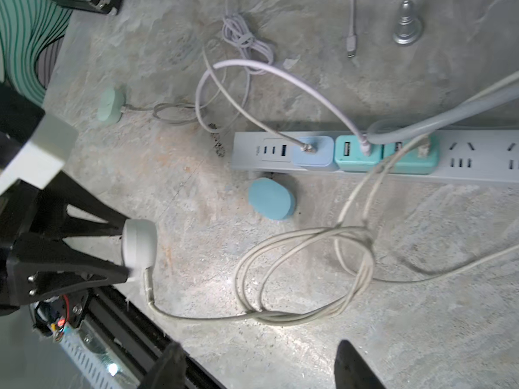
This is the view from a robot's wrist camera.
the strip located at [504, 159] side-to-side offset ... 215 mm to the right.
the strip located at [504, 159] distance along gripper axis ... 175 mm.
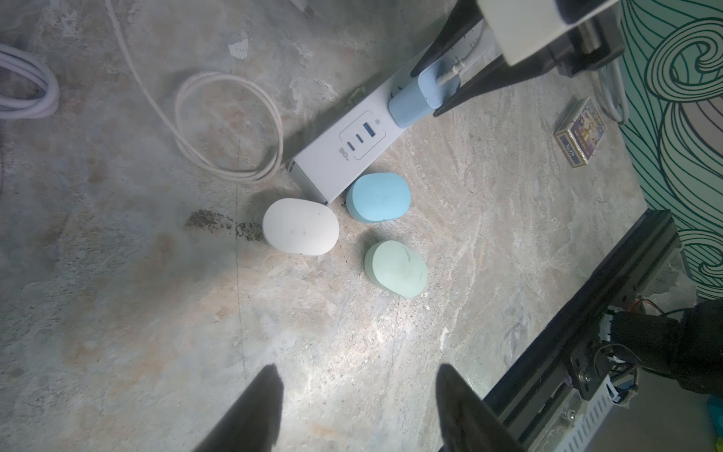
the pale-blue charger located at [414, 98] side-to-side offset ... 45 mm to the right.
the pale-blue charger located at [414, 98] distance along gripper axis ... 158 mm.
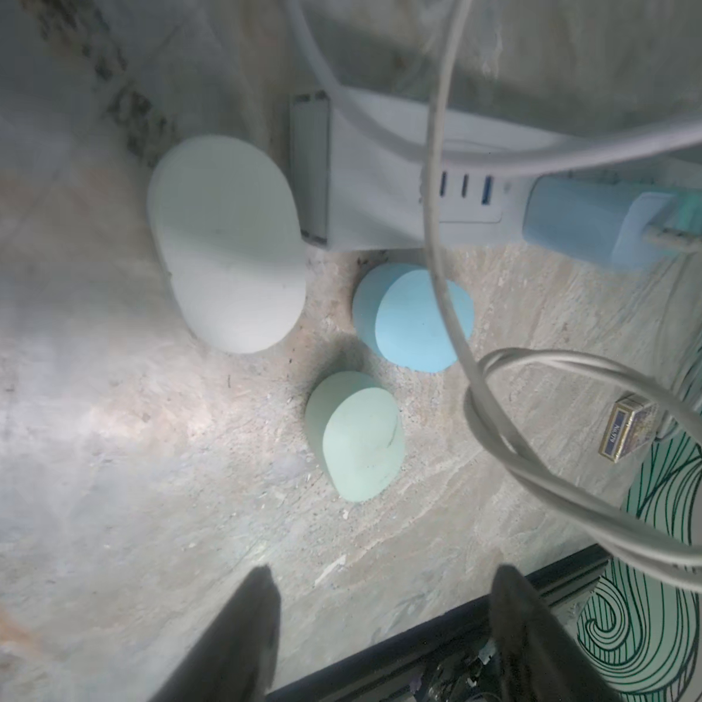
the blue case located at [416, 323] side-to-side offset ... 15 mm to the right.
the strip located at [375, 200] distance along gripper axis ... 75 mm.
